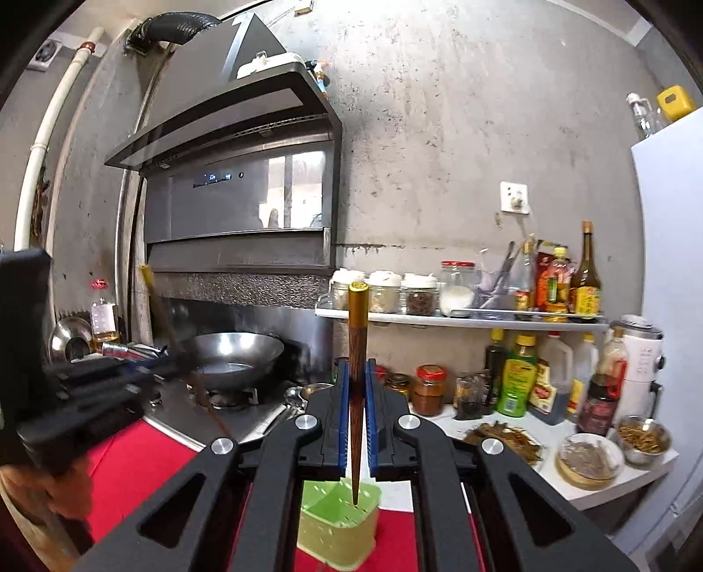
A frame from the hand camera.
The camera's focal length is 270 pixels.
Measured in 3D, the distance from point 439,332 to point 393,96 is 0.748 metres.
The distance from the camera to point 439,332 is 0.738 metres.
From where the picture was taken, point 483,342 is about 0.705 metres away.
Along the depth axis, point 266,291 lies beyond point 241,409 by 0.201 metres.
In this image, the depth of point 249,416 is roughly 0.631 metres.
